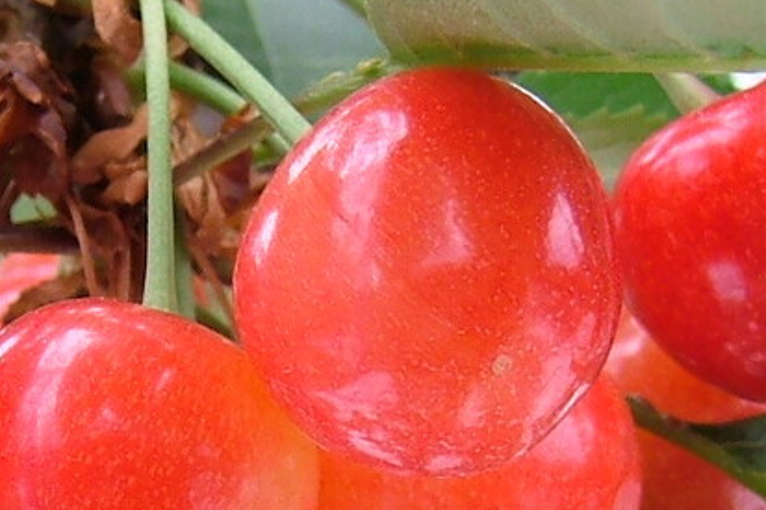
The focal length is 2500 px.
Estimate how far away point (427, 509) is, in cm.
15.0
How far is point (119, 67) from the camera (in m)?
0.18
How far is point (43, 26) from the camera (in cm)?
18.0
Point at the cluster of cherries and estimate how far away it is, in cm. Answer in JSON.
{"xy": [223, 492], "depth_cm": 14.3}
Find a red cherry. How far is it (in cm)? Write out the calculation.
Pixel: (429, 275)
Opposite edges: (375, 460), (486, 75)
Span in the image = sqrt((486 - 375)^2 + (460 - 75)^2) = 401 px
Physical span ≈ 2.2 cm
Distance from the camera = focal length * physical span / span in the image = 2500 * 2.2 / 401 = 13.7 cm
